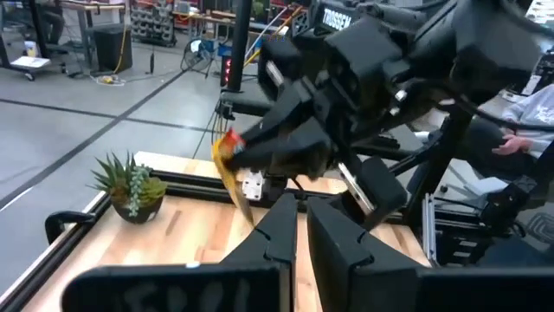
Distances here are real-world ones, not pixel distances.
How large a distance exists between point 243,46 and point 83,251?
747 millimetres

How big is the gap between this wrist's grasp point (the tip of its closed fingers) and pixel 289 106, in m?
0.131

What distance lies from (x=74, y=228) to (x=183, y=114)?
2824 mm

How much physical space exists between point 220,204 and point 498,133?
193.2cm

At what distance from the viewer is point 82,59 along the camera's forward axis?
3.776 meters

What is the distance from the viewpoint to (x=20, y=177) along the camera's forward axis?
6.194 feet

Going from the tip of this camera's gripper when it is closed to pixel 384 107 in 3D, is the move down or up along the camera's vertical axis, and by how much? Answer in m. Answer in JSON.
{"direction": "up", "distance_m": 0.057}

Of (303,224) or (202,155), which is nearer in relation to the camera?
(303,224)

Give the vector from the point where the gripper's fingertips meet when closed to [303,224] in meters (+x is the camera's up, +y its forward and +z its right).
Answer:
(-0.138, 0.555, 0.047)

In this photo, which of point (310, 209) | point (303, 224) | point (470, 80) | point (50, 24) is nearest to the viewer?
point (310, 209)

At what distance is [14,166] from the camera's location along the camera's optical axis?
1.966 meters

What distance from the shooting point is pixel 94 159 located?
2.186 meters

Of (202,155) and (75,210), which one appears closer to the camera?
(75,210)

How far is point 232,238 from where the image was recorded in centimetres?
59.3

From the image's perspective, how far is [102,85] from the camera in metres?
3.574

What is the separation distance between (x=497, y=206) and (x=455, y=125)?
310 mm

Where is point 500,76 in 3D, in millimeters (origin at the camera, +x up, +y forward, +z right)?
(54, 184, 147)

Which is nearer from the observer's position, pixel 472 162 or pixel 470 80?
pixel 470 80

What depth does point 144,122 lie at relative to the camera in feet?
9.404

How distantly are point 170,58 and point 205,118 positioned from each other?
2574 millimetres

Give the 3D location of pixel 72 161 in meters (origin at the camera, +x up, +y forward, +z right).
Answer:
(-0.023, 2.118, -1.581)

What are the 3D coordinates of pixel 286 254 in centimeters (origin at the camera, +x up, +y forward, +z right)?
(-2.2, 6.3, 0.2)

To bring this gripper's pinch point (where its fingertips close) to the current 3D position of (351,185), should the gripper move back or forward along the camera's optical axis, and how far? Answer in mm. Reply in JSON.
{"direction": "forward", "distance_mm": 107}

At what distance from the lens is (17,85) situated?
10.330 ft

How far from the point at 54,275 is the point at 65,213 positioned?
0.116m

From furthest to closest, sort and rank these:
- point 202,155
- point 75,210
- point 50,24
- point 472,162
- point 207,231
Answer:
point 50,24 > point 202,155 > point 472,162 > point 75,210 > point 207,231

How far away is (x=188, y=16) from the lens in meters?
5.026
